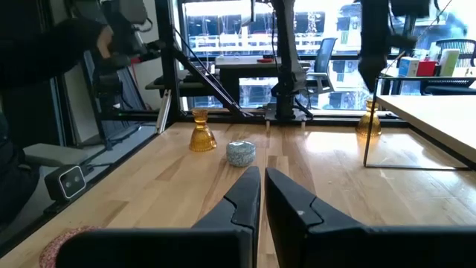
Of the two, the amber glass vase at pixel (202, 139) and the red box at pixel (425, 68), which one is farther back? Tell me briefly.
The red box is further.

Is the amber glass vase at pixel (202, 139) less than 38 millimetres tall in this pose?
no

